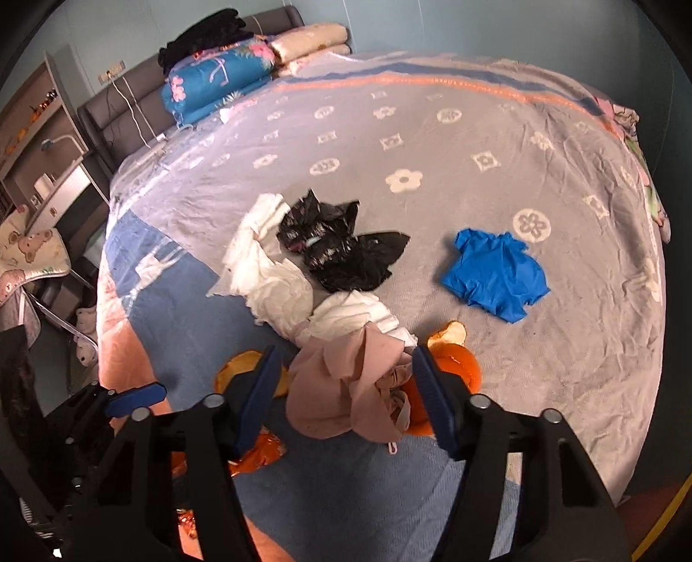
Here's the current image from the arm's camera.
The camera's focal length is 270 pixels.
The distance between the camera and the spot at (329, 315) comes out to 7.5 in.
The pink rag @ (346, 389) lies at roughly 5.2 in from the camera.
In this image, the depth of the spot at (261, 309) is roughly 8.3 in.
